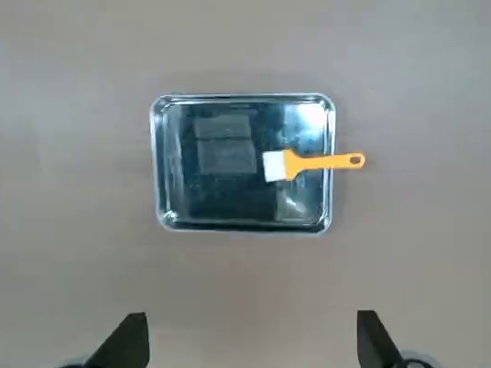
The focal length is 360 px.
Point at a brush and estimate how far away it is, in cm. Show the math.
Pixel: (283, 165)
Edges: (264, 166), (365, 161)
Size in the image = sqrt((365 - 264)^2 + (166 - 161)^2) = 101 px
Actual size ≈ 14.7 cm
Distance = focal length * actual size / size in the image = 360 * 14.7 / 101 = 52.4 cm
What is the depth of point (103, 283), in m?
0.601
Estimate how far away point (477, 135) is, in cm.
49.5
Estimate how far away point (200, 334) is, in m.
0.601
